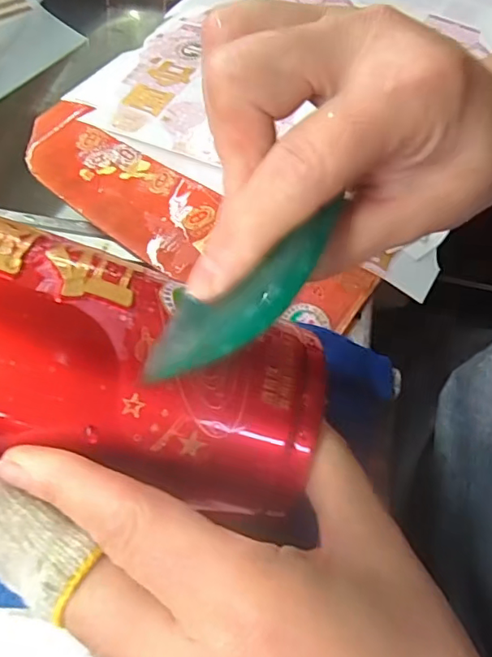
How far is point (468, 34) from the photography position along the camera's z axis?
0.441 meters

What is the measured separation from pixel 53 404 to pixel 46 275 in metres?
0.041

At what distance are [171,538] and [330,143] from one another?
10.8 cm

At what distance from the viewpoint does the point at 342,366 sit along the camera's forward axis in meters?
0.242

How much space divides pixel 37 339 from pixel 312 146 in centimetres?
11.3

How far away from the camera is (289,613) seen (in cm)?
13.8

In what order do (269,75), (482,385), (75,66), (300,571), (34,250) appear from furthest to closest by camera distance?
(75,66)
(482,385)
(34,250)
(300,571)
(269,75)

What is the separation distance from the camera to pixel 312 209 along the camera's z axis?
0.131 metres

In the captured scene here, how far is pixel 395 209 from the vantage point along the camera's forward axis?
155mm

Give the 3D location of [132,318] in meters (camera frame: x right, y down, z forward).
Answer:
(-0.037, -0.004, 0.173)

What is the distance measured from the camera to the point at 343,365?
24.3 cm

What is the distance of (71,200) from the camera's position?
1.092 feet

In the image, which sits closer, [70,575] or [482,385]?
[70,575]

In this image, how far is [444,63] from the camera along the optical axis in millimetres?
123

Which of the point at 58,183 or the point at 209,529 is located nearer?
the point at 209,529

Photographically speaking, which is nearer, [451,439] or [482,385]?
[482,385]

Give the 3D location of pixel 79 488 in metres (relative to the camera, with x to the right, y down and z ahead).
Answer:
(-0.046, 0.042, 0.158)

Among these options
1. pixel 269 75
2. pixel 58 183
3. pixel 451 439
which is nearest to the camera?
pixel 269 75

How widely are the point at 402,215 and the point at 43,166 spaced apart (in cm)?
27.5

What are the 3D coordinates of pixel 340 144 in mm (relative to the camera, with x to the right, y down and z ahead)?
(24, -46, 124)

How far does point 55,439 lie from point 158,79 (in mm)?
310

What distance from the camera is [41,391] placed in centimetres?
17.6

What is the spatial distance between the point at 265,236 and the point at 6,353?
0.100m
